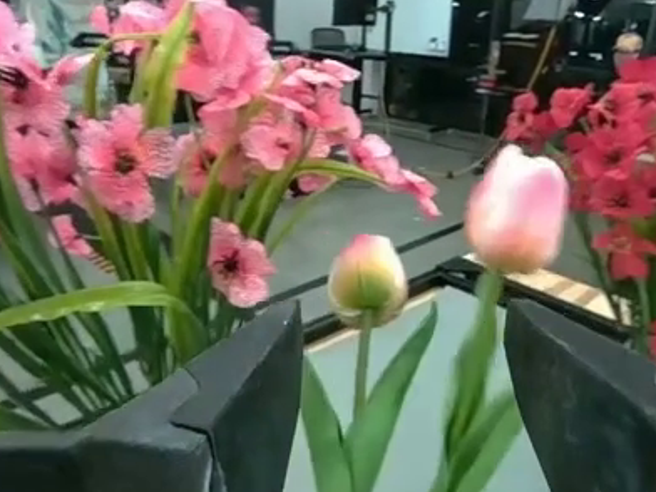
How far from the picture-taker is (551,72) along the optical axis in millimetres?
4059

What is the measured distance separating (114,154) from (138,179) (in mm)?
11

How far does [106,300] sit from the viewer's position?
0.560ft

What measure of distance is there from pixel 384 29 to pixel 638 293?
4.25 meters

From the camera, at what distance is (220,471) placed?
0.203 feet

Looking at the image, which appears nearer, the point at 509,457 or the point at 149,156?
the point at 149,156

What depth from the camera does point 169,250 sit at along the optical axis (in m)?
0.22

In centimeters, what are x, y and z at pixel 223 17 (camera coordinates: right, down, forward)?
(-3.7, -8.1, 19.2)

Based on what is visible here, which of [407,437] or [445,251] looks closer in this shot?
[407,437]

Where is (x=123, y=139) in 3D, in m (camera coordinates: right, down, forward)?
(-0.063, -0.033, 0.170)

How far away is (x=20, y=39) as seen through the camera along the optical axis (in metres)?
0.19

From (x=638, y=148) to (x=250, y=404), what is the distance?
29.1cm

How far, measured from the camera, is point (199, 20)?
0.617 feet

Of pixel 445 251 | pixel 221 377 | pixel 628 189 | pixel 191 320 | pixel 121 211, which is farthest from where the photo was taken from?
pixel 445 251

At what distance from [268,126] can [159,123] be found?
50 millimetres

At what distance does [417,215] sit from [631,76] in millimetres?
3345

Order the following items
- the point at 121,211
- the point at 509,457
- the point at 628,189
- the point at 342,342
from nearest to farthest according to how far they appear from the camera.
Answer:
the point at 121,211 < the point at 628,189 < the point at 509,457 < the point at 342,342

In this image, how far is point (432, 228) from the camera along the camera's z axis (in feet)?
11.17

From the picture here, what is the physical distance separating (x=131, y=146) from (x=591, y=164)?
242 mm

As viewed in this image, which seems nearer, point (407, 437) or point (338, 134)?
point (338, 134)

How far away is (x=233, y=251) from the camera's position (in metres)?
0.21

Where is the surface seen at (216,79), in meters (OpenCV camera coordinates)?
(-0.041, -0.062, 0.201)

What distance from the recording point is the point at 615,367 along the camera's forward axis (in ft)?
0.24
